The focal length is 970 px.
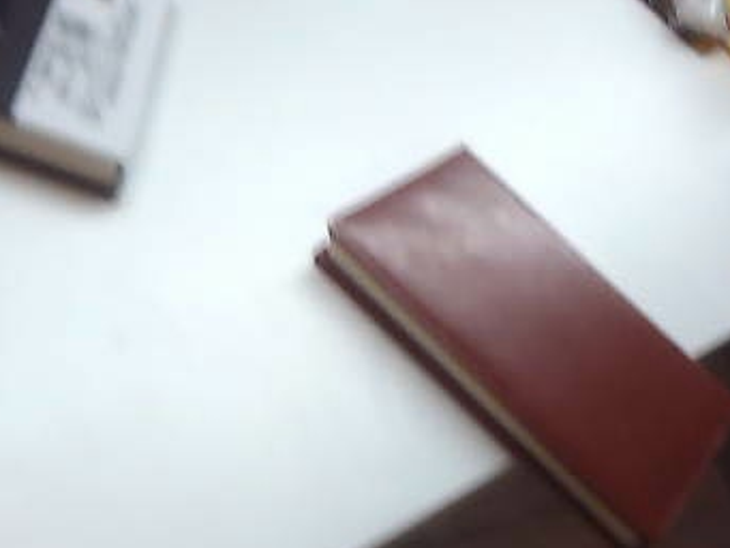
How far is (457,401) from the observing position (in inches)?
18.68

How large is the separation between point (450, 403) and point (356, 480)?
77 millimetres

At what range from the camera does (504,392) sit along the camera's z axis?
46.0cm

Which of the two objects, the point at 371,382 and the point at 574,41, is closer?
the point at 371,382

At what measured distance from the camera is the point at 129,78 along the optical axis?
0.48m

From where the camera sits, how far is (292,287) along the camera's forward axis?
475 millimetres

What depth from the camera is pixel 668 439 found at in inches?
19.43

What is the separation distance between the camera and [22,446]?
356mm

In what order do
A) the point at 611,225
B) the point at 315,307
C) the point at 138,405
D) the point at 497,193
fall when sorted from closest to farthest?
the point at 138,405, the point at 315,307, the point at 497,193, the point at 611,225

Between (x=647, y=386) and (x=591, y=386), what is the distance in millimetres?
41

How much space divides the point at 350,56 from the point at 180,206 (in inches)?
8.08

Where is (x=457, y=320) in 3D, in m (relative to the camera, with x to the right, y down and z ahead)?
(0.045, 0.023, 0.478)

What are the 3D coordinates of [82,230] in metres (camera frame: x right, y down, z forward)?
(-0.127, -0.019, 0.438)

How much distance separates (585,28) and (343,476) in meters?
0.54

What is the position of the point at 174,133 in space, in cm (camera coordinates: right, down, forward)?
(-9.8, -7.2, 50.8)

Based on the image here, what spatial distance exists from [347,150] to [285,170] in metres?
0.05

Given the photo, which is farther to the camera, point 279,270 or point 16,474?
point 279,270

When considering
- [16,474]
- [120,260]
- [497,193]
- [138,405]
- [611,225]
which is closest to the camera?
[16,474]

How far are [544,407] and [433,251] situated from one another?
3.92 inches

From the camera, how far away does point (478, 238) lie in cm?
53.0

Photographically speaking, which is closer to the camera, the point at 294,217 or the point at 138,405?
the point at 138,405

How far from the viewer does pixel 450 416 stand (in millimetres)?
465

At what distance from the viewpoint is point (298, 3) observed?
0.64 meters
